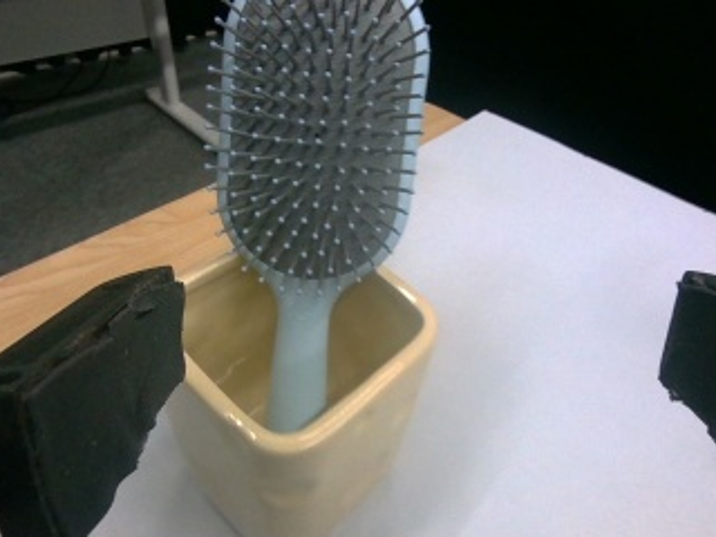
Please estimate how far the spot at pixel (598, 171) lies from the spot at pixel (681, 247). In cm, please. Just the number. 11.8
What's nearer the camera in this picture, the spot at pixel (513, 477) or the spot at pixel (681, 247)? spot at pixel (513, 477)
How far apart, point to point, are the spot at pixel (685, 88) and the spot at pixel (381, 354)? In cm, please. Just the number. 63.9
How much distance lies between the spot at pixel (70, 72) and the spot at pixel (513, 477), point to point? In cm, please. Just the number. 214.2
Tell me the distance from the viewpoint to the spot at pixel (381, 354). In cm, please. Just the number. 20.8
